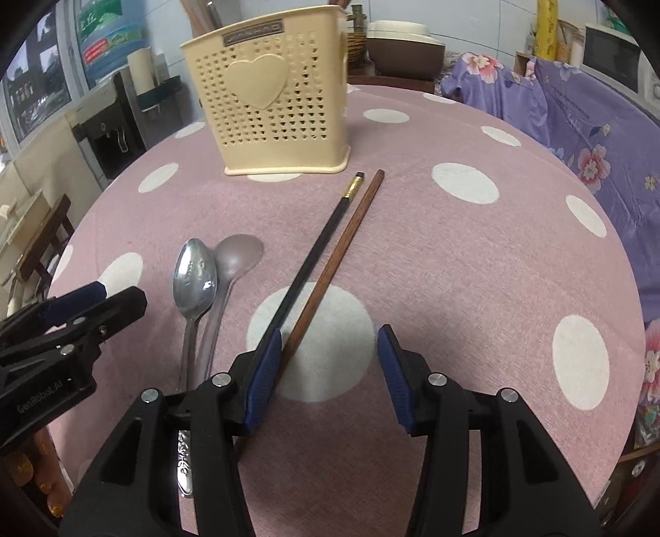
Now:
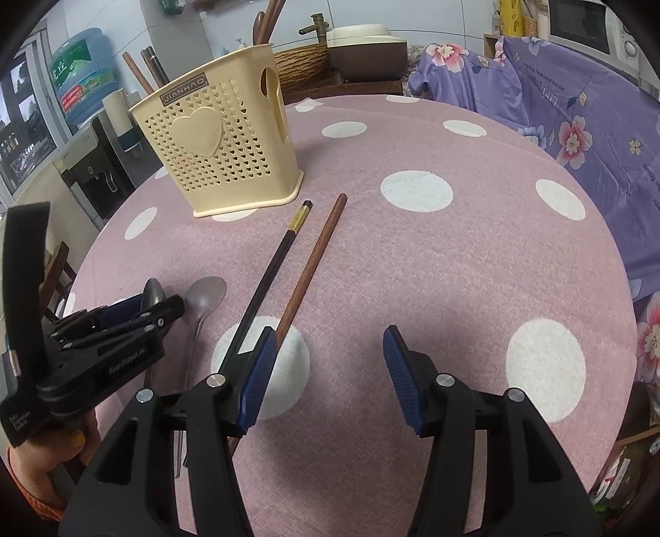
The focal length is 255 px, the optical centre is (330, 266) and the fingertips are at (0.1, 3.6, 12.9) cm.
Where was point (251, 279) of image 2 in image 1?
[300, 242]
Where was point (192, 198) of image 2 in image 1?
[228, 153]
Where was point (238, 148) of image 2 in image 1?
[297, 105]
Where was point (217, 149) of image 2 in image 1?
[273, 102]
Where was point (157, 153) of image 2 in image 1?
[201, 98]
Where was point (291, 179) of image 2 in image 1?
[341, 151]
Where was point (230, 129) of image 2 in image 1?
[294, 83]
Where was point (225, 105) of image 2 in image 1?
[295, 57]
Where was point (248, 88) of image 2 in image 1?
[326, 44]
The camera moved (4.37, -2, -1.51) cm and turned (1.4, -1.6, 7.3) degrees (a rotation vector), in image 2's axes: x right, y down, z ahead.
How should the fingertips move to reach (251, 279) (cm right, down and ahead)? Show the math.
In image 1: (300, 242)
Lens distortion: small
Without the rotation = (300, 242) rotated by (-1.4, 1.6, -7.3) degrees = (305, 252)
Parallax in x = 305 - 251 = 54 px
Pixels from centre = 305 - 330 = -25 px
Depth = (focal length * move right - pixels from centre * move ahead) / parallax = (255 * 4.37 - (-25) * (-1.51)) / 54 = (1114.35 - 37.75) / 54 = 1076.6 / 54 = 19.9 cm
Right of the camera: about -6.3 cm
Down from the camera: about 1.0 cm
From the fingertips = (right, down, depth) - fingertips = (-6.3, 1.0, 19.9) - (0.1, 3.6, 12.9) = (-6.4, -2.6, 7.0) cm
Would closing now pinch that exact spot? no
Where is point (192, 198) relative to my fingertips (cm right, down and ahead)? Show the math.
In image 1: (228, 153)
Lens distortion: too large to triangulate
Estimated depth: about 24.9 cm
Right of the camera: about -15.5 cm
Down from the camera: about -7.7 cm
From the fingertips = (right, down, depth) - fingertips = (-15.5, -7.7, 24.9) - (0.1, 3.6, 12.9) = (-15.6, -11.3, 12.0) cm
Would closing now pinch that exact spot? no
